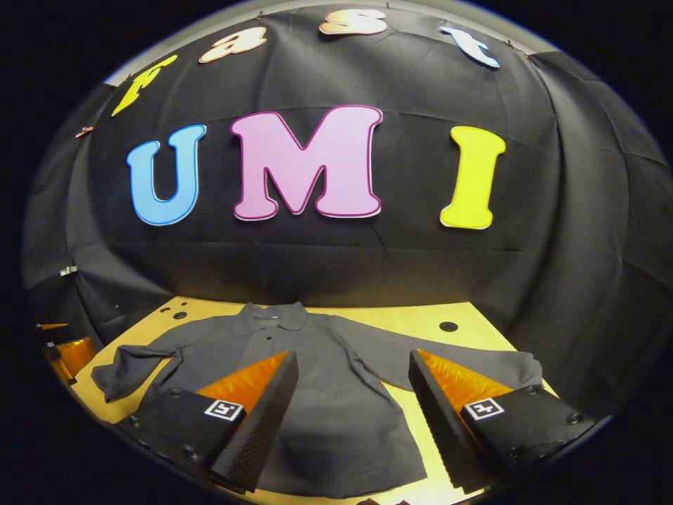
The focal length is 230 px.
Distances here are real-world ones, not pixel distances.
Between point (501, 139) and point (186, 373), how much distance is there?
110.9cm

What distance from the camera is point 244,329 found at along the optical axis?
57.1 cm

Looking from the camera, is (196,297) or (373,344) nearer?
(373,344)

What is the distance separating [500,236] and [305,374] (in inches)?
27.96

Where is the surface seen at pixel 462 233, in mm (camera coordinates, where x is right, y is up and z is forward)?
(367, 64, 581)

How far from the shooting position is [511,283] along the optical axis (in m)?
0.640

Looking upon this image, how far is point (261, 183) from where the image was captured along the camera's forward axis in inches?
20.82

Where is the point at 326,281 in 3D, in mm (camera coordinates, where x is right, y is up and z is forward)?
(-30, -97, 656)

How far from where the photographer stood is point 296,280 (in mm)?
655

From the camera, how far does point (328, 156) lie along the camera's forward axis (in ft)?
1.651

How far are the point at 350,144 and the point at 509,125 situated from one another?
0.525m

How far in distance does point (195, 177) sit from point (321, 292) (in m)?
0.538

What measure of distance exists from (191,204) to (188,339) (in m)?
0.433

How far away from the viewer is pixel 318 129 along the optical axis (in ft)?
1.559

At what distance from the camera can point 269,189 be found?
0.539 m

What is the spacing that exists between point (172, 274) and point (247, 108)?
641 mm

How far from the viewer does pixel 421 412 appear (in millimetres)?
282

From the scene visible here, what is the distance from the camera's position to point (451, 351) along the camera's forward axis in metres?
0.438

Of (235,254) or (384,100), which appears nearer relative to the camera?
(384,100)

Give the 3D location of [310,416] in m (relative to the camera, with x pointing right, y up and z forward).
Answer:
(-0.052, -0.321, 0.290)

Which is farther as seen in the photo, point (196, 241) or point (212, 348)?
point (196, 241)
